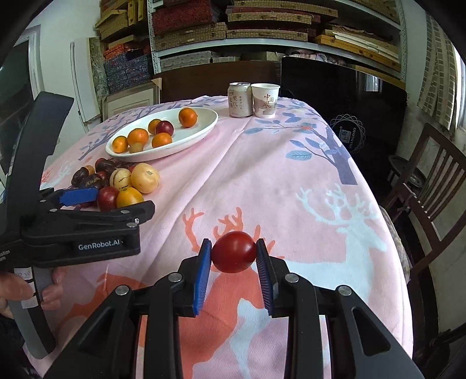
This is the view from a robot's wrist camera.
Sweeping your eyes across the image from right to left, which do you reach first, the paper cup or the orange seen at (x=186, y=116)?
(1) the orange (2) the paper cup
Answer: (2)
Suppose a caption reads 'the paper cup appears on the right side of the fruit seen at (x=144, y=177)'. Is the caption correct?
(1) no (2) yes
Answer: (2)
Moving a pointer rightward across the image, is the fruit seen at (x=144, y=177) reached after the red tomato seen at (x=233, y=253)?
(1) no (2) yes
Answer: (1)
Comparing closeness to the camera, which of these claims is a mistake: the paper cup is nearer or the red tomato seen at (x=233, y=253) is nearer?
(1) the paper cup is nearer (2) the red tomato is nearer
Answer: (1)
